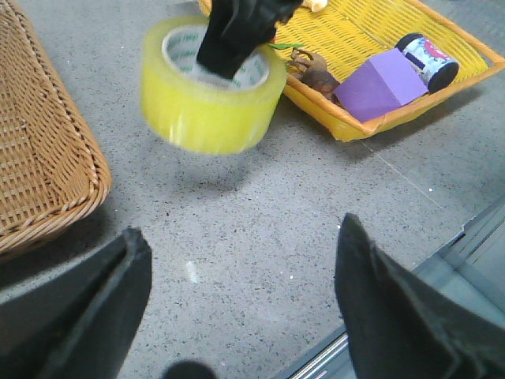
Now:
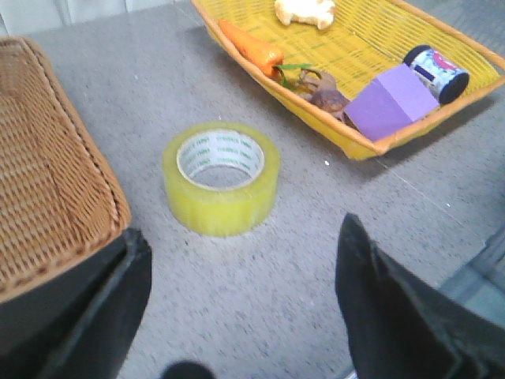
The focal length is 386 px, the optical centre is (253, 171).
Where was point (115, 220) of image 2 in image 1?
[95, 184]
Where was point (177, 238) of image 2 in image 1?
[158, 209]
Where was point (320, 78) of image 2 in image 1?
[312, 59]
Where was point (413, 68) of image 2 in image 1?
[404, 55]
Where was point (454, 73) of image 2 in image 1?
[444, 61]
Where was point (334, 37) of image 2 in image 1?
[327, 21]
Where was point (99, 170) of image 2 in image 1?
[79, 134]
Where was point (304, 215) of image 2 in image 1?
[288, 193]
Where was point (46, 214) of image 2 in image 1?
[21, 177]
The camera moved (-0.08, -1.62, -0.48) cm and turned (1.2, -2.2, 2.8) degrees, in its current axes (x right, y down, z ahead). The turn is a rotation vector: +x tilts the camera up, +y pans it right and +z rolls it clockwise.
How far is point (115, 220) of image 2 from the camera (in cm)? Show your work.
In image 1: (95, 184)
Lens distortion: small
Corrected for the turn = (95, 184) rotated by (-1.2, 2.2, -2.8) degrees = (113, 199)
Disparity in y = 199 - 220 = -21 px
Pixels from centre = 199 - 171 = 28 px
Depth = (focal length * move down - pixels from centre * move ahead) / disparity = (386 * (-1.62) - 28 * (-0.48)) / (-21) = (-625.32 - (-13.44)) / (-21) = -611.88 / (-21) = 29.1 cm
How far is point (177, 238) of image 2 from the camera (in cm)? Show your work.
In image 1: (158, 209)
Lens distortion: small
Corrected for the turn = (158, 209) rotated by (-1.2, 2.2, -2.8) degrees = (176, 221)
Disparity in y = 221 - 238 = -17 px
Pixels from centre = 221 - 171 = 50 px
Depth = (focal length * move down - pixels from centre * move ahead) / disparity = (386 * (-1.62) - 50 * (-0.48)) / (-17) = (-625.32 - (-24)) / (-17) = -601.32 / (-17) = 35.4 cm
